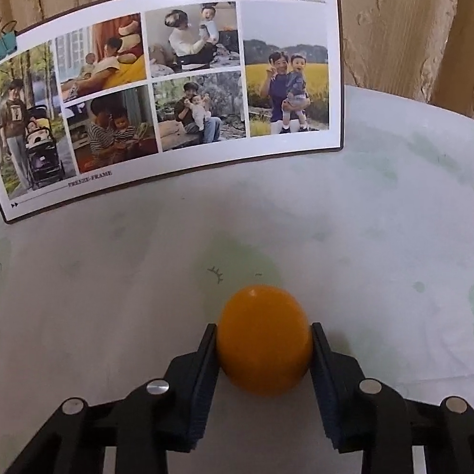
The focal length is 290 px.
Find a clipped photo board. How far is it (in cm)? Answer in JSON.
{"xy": [167, 79], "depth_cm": 16.5}
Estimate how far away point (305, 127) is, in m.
0.215
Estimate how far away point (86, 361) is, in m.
0.116
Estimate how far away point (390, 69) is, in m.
0.422
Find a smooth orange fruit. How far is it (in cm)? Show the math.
Location: (262, 330)
Opposite edges: (216, 340), (311, 340)
Size in pixels = 311 - 216 = 95 px
Physical size ~ 3.4 cm
Distance from the camera = focal length * physical size / size in pixels = 290 * 3.4 / 95 = 10.4 cm
